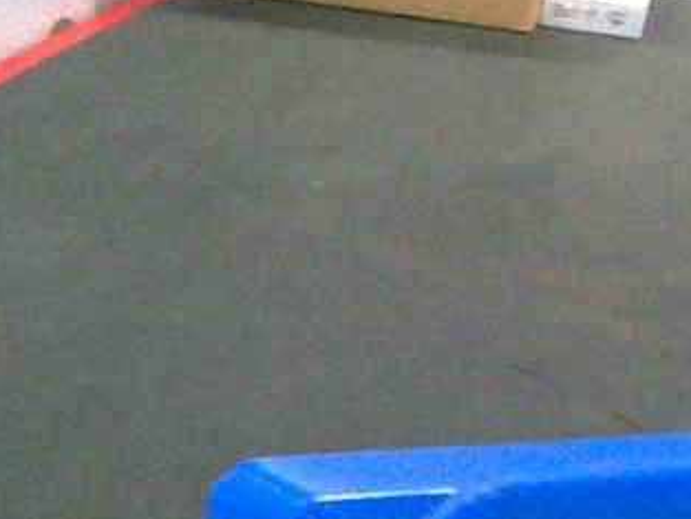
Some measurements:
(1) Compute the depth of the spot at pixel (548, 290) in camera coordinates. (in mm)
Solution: Depth: 620 mm.
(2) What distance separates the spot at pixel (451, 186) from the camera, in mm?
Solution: Around 773 mm.
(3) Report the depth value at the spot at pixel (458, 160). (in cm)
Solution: 82.4 cm, roughly.
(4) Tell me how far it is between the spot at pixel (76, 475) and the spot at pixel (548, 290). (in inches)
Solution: My estimate is 13.1 in.
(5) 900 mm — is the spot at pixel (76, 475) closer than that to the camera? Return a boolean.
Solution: True
